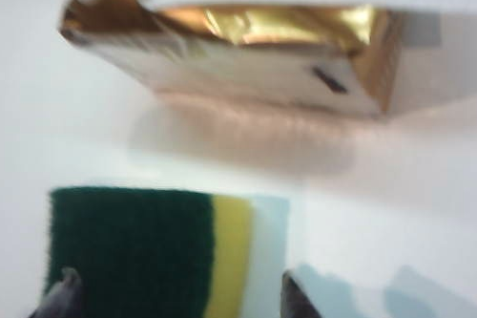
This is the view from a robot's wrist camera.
The camera sees the sponge at a depth of 138 mm.
To grasp the sponge, the jaws have to slide left.
